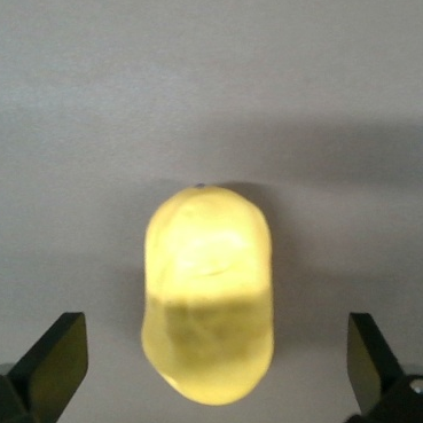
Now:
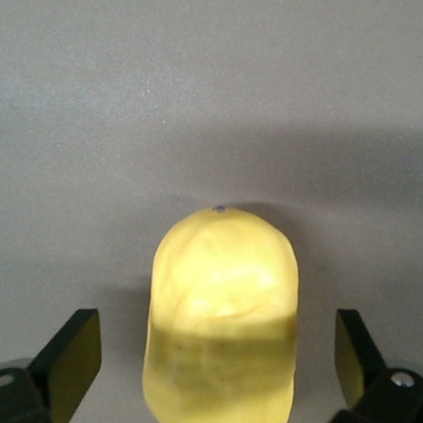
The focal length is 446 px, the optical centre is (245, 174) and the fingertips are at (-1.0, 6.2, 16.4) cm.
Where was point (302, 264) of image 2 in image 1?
[283, 236]
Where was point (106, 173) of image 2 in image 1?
[103, 163]
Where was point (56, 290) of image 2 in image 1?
[59, 271]
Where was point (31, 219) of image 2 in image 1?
[40, 206]
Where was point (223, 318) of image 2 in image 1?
[204, 276]
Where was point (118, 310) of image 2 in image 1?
[119, 283]
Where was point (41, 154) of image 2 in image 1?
[47, 148]
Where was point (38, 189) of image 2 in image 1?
[45, 180]
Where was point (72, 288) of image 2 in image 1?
[75, 267]
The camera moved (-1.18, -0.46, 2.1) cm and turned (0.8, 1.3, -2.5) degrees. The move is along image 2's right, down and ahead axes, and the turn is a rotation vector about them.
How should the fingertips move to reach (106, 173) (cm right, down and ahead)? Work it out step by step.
Match in image 1: (103, 163)
Lens distortion: small, but the shift is too small to rely on once the turn is undone
Estimated depth: about 16.5 cm
Right of the camera = (x - centre x) * depth / focal length = (106 - 245) * 16.5 / 446 = -5.1 cm
Down from the camera = (y - centre y) * depth / focal length = (173 - 174) * 16.5 / 446 = 0.0 cm
Offset = (right, down, depth) - fingertips = (-5.1, 0.0, 16.5) - (-1.0, 6.2, 16.4) = (-4.1, -6.2, 0.1) cm
If I closed now, would that point be between the fingertips? no
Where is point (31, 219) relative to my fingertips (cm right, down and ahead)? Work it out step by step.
Match in image 1: (40, 206)
Lens distortion: small
Corrected for the turn = (40, 206) rotated by (-0.8, -1.3, 2.5) degrees = (26, 203)
Disparity in y = 203 - 219 = -16 px
Pixels from centre = 203 - 174 = 29 px
Depth = (focal length * move down - pixels from centre * move ahead) / disparity = (446 * (-0.46) - 29 * 2.1) / (-16) = (-205.16 - 60.9) / (-16) = -266.06 / (-16) = 16.6 cm
Right of the camera = (x - centre x) * depth / focal length = (31 - 245) * 16.6 / 446 = -8.0 cm
Down from the camera = (y - centre y) * depth / focal length = (219 - 174) * 16.6 / 446 = 1.7 cm
Offset = (right, down, depth) - fingertips = (-8.0, 1.7, 16.6) - (-1.0, 6.2, 16.4) = (-7.0, -4.5, 0.2) cm
If I closed now, would that point be between the fingertips? no
